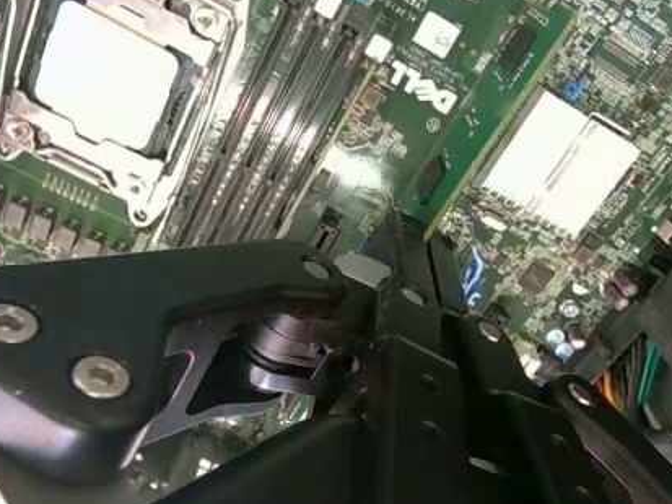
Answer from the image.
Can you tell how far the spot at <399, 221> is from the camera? around 163 millimetres
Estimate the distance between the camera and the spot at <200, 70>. around 233 millimetres
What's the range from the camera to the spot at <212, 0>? around 223 millimetres
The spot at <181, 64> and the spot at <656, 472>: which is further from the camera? the spot at <181, 64>
